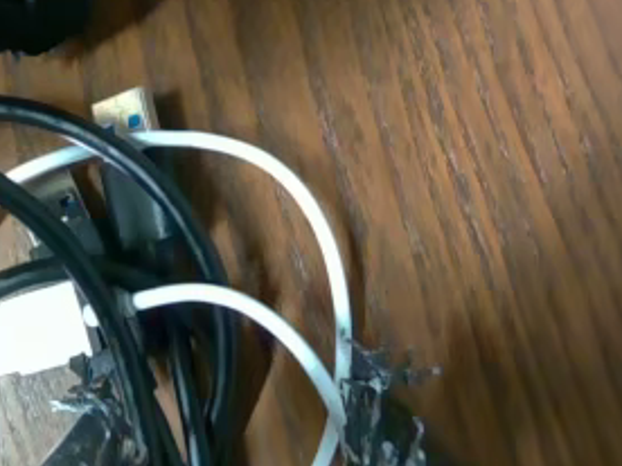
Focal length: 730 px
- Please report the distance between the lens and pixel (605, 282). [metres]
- Approx. 0.155 metres
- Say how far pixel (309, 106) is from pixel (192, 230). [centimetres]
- Approx. 3.8 centimetres
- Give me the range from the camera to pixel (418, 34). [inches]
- Approx. 6.0 inches
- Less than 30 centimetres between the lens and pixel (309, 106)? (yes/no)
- Yes
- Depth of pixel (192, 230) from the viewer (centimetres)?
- Approx. 13.0 centimetres
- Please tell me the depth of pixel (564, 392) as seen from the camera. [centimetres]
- Approx. 15.2 centimetres
